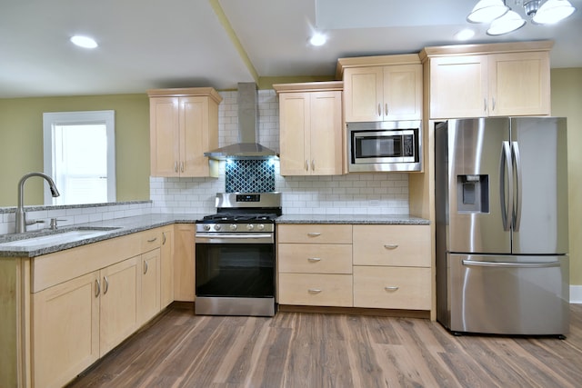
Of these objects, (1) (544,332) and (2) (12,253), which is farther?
(1) (544,332)

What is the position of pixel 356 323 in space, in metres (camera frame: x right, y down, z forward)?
(0.59, 1.16, 2.57)

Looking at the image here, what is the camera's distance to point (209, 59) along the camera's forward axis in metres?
2.70

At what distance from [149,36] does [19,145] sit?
9.60 ft

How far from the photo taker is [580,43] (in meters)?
2.63

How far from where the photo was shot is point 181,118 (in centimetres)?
318

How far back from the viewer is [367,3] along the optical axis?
2395 millimetres

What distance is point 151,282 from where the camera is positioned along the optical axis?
2412 mm

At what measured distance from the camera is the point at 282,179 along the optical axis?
3.37m

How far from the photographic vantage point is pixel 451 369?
74.4 inches

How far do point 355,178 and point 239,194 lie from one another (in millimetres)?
1346

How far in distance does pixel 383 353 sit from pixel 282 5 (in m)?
2.65

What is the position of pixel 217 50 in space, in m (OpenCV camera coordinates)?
(-0.64, -1.26, 2.51)

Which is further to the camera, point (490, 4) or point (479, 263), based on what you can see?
point (479, 263)

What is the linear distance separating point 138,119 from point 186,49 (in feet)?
5.19

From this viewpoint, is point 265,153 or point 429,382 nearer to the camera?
point 429,382

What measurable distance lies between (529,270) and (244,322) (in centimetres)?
242

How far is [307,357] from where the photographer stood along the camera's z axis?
2027 millimetres

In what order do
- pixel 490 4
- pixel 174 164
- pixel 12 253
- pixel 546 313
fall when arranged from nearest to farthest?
pixel 12 253, pixel 490 4, pixel 546 313, pixel 174 164

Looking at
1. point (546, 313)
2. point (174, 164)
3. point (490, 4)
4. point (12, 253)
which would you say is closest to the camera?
point (12, 253)

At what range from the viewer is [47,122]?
3732mm

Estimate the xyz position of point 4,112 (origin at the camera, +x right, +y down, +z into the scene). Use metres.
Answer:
(-3.81, -1.09, 3.80)

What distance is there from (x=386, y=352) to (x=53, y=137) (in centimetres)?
455
